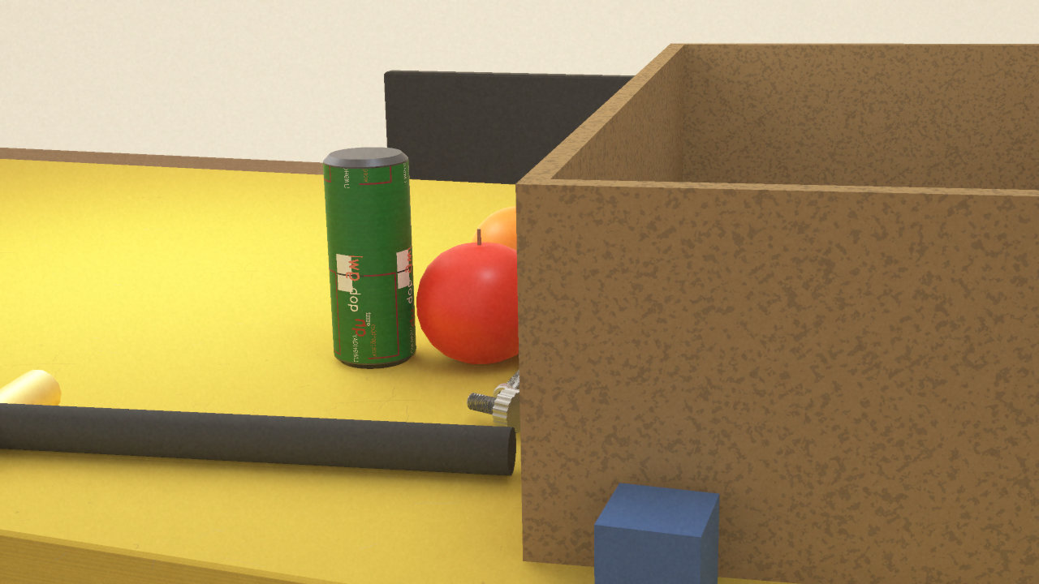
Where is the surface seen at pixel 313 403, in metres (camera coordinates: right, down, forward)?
(-0.121, 0.066, 0.811)

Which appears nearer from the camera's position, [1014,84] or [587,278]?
[587,278]

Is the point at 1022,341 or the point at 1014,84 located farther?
the point at 1014,84

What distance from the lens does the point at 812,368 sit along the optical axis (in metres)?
0.559

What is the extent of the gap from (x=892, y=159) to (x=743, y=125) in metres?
0.121

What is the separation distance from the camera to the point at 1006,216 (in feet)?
1.729

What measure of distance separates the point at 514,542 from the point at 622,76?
1.729 meters

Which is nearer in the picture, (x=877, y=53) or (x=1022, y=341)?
(x=1022, y=341)

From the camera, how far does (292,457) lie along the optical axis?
0.709 metres

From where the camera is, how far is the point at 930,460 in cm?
55.9

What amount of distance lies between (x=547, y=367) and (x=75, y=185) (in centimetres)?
103.6

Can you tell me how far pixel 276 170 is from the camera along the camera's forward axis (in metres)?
5.728

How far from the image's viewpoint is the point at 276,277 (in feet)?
3.584

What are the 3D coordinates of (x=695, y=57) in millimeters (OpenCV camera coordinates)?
(142, -190, 1116)

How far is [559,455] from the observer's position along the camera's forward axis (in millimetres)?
593

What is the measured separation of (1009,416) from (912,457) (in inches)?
1.62

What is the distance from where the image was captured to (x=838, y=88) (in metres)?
1.099
